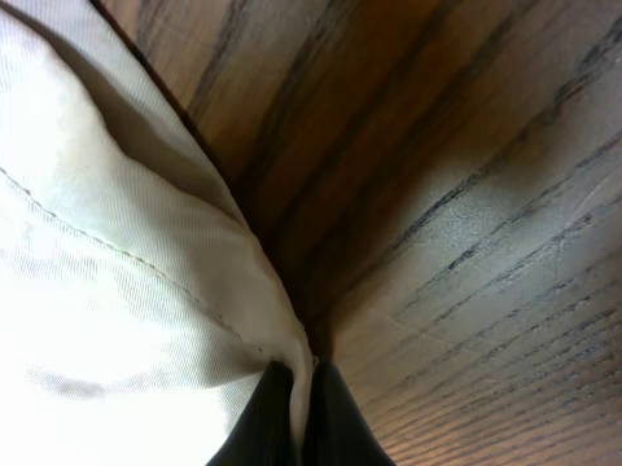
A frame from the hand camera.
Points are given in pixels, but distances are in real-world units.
Going straight from the spot at pixel [301, 108] to the spot at pixel [408, 207] covers 0.9 in.
Looking through the camera, the spot at pixel [485, 66] is about 2.2 in away.
The spot at pixel [408, 207] sits 2.7 in from the camera.
The camera sees the spot at pixel [301, 108] at a depth of 2.4 in.
The range from the camera to the spot at pixel [338, 416] is 2.6 in.
The spot at pixel [534, 224] has a depth from the camera of 2.7 in.
